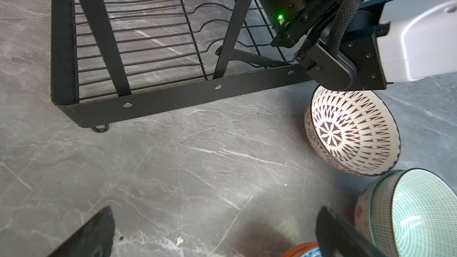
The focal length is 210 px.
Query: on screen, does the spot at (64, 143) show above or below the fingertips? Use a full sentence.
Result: In the image, the spot at (64, 143) is above the fingertips.
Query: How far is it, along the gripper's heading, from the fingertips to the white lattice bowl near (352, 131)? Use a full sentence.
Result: The fingertips would draw level with the white lattice bowl near (352, 131) after a forward move of 17.7 centimetres.
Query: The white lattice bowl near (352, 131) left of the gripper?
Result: no
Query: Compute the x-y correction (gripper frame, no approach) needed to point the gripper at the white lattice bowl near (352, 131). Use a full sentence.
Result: In the gripper's own frame, pointing the fingers straight at the white lattice bowl near (352, 131) calls for a shift of 19.1 centimetres to the right and 7.9 centimetres down.
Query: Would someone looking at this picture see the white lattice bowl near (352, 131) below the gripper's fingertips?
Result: No.
